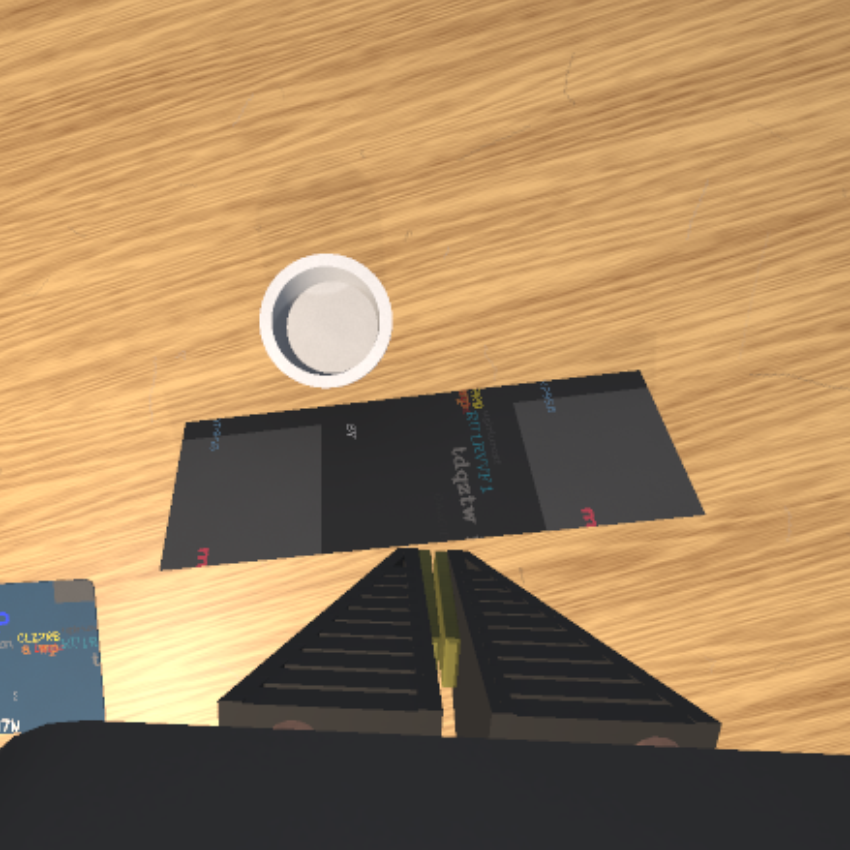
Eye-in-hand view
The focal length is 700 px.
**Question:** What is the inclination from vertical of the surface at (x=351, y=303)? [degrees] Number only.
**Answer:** 89

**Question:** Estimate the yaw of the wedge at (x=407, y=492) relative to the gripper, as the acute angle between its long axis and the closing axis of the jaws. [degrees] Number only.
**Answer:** 9

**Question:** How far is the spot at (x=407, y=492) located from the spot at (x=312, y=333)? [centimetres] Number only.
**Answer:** 6.2

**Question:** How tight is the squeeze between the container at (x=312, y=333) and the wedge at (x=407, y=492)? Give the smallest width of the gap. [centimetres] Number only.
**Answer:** 0.8

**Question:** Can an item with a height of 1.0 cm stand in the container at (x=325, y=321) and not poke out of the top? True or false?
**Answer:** True

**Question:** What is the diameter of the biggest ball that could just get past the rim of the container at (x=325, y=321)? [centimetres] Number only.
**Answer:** 3.3

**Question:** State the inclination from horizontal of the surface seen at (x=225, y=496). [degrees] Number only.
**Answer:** 45

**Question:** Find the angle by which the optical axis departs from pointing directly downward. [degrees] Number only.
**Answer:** 3

